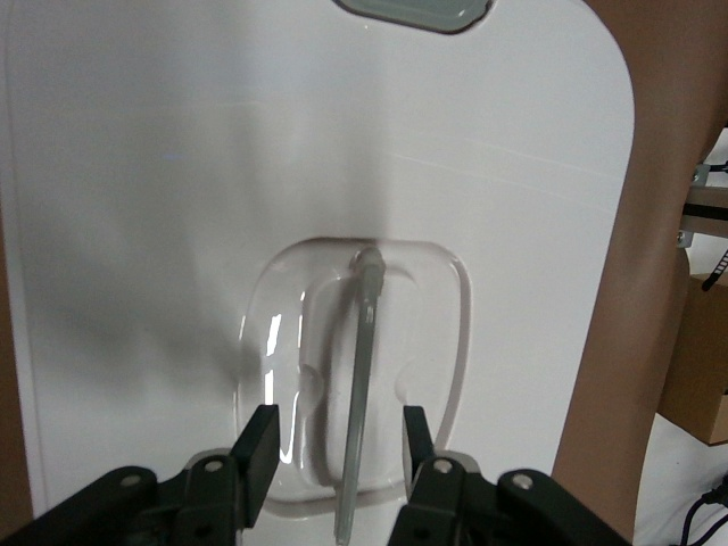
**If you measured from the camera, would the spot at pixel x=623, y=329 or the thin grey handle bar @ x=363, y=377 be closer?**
thin grey handle bar @ x=363, y=377

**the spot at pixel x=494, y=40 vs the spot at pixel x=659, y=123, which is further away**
spot at pixel x=659, y=123

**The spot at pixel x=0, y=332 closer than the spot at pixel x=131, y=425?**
no

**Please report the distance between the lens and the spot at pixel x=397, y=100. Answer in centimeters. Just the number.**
15.4

